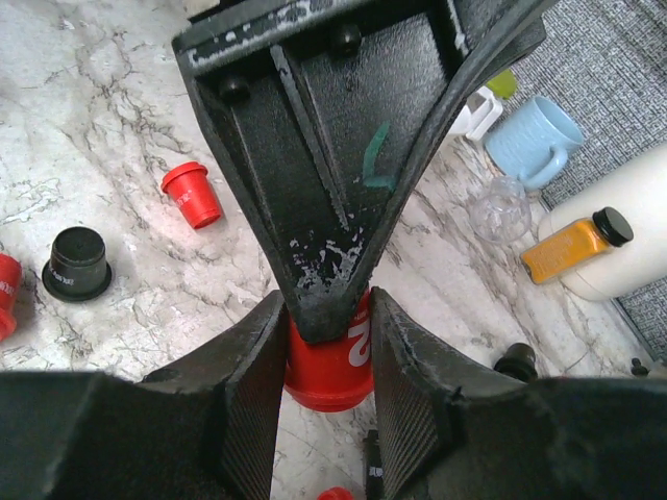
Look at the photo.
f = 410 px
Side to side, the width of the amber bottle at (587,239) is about 41 millimetres.
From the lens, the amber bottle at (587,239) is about 427 millimetres away.
